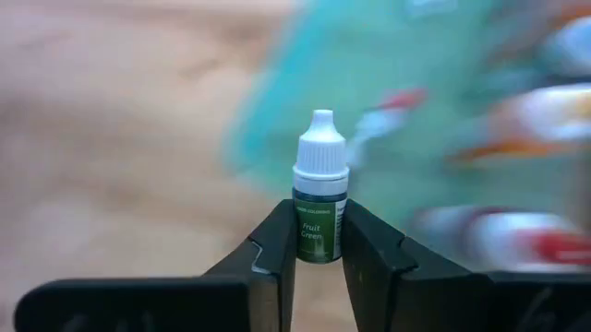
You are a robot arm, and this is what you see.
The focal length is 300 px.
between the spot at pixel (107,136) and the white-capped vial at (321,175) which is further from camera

the spot at pixel (107,136)

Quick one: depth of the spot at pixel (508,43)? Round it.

10 inches

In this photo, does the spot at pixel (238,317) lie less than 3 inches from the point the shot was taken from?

yes

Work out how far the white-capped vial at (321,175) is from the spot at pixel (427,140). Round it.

7 inches

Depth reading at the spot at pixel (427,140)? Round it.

9 inches

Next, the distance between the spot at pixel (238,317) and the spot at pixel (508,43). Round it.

12 inches

